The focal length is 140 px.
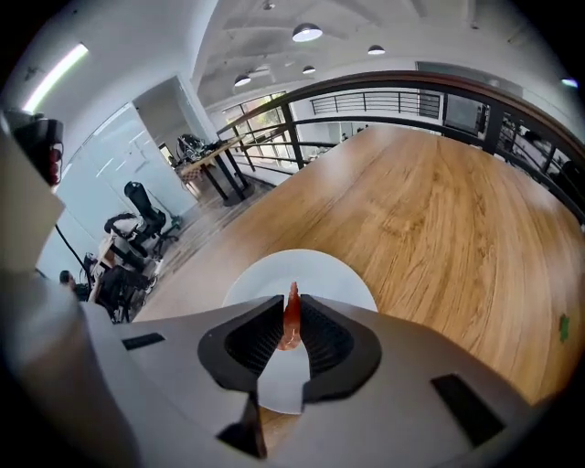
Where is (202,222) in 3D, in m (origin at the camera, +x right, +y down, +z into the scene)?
(-1.304, -0.147, 1.787)

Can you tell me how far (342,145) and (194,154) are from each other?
1.618 metres

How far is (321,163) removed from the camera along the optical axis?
0.980 ft

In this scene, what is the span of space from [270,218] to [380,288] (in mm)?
184

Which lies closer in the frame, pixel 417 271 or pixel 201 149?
pixel 417 271

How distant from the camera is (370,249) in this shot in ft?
0.473

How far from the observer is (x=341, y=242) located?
0.161 metres

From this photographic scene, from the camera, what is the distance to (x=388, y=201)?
0.174 m

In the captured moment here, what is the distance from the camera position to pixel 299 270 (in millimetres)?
152

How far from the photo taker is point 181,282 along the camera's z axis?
0.645 ft

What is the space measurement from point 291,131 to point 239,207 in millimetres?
1124

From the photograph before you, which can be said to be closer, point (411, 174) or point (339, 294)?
point (339, 294)

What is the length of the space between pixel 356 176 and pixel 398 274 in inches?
7.19

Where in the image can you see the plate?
(339, 274)

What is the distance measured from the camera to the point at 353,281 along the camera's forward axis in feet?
0.405

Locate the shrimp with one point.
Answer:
[291, 323]

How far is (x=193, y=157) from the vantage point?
1.214 meters

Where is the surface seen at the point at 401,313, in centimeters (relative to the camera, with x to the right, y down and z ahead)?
(10.0, 7.5, 9.7)
